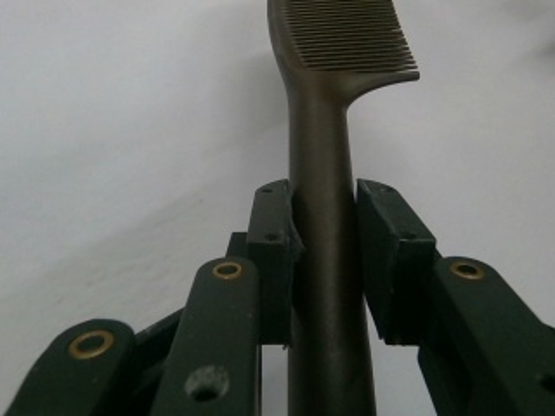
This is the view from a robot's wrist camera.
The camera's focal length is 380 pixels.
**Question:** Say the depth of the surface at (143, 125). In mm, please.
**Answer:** 170 mm

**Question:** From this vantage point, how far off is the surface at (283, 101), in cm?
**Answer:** 19.9 cm

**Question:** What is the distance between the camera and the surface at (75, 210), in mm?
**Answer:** 145 mm

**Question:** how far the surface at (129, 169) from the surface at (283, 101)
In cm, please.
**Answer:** 8.7 cm

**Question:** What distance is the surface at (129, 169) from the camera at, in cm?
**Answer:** 15.8 cm

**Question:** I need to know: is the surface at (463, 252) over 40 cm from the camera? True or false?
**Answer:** false

